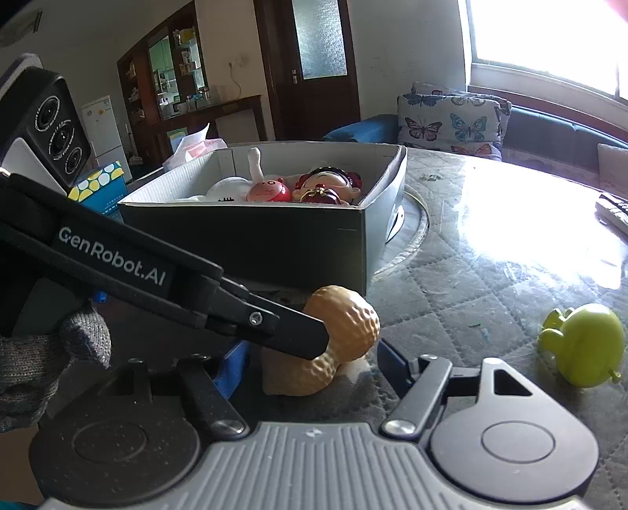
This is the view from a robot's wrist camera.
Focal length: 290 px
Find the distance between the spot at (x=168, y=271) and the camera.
75 mm
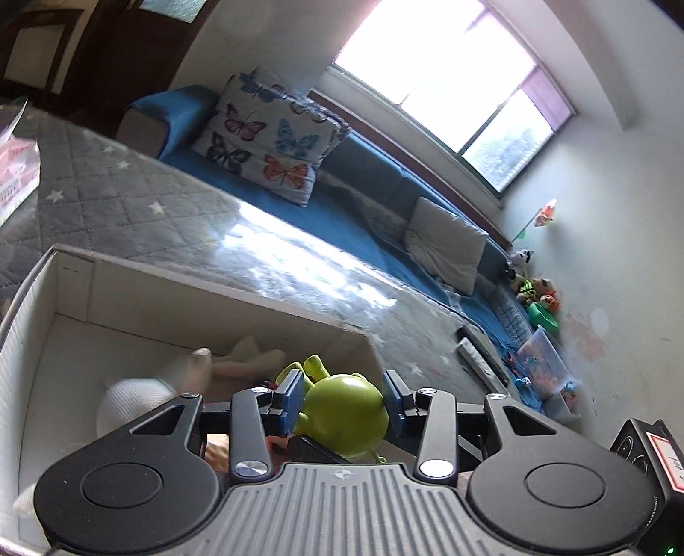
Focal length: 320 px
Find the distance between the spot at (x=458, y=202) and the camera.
2336 mm
